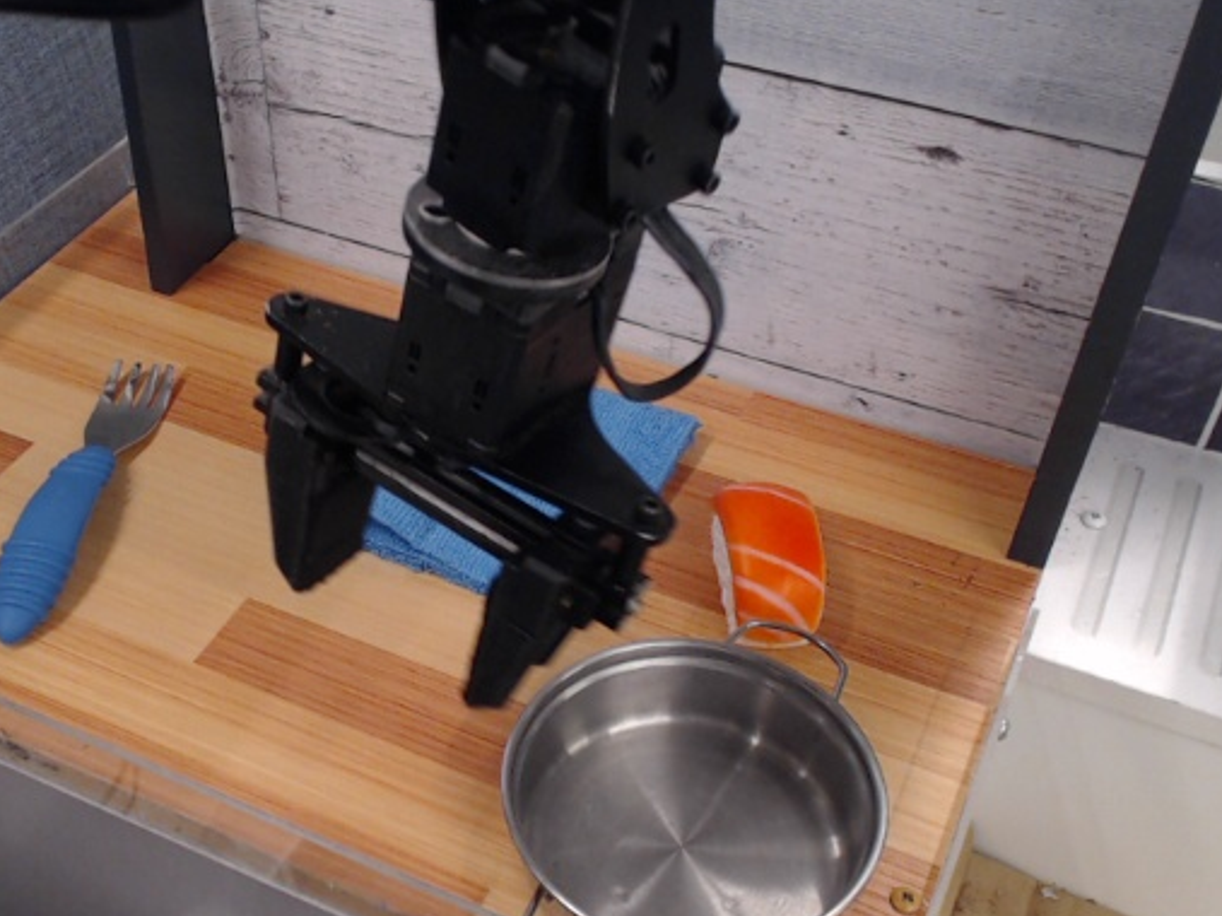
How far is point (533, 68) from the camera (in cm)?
24.9
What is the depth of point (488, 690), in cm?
32.6
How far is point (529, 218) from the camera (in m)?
0.26
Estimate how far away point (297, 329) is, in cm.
31.6
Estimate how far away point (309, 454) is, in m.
0.32
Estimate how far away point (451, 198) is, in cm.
27.2
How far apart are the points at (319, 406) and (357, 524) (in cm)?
4.7
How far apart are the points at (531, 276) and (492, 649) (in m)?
0.09
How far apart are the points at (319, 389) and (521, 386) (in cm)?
5.4
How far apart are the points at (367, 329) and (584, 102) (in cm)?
8.9
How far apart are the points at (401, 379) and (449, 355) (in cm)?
1.5
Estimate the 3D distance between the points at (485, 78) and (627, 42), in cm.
3.2
